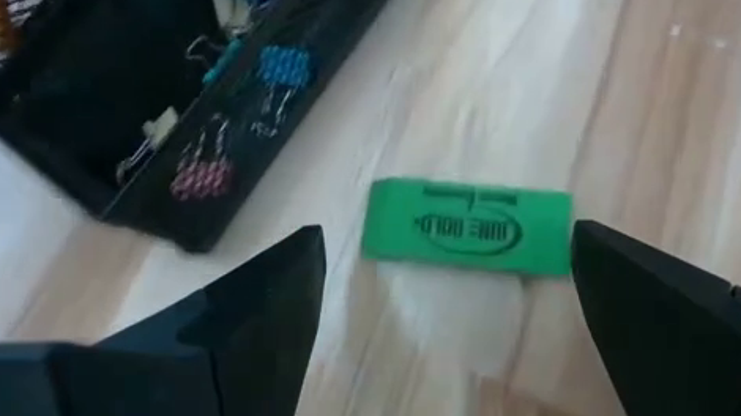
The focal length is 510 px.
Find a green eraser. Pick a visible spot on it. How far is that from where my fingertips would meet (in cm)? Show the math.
Where the fingertips would meet: pixel (452, 248), depth ≈ 11.0 cm
Green eraser: pixel (494, 227), depth ≈ 12.1 cm
Ahead = object depth - fingertip depth = 12.1 - 11.0 = 1.1 cm
Right of the fingertips ≈ 1.1 cm
Down from the fingertips ≈ -0.3 cm
Total distance = √(ahead² + right² + down²) = √(1.1² + 1.1² + (-0.3)²) = 1.6 cm
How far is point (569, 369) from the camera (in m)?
0.111
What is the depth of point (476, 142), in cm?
13.4
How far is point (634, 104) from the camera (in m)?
0.129
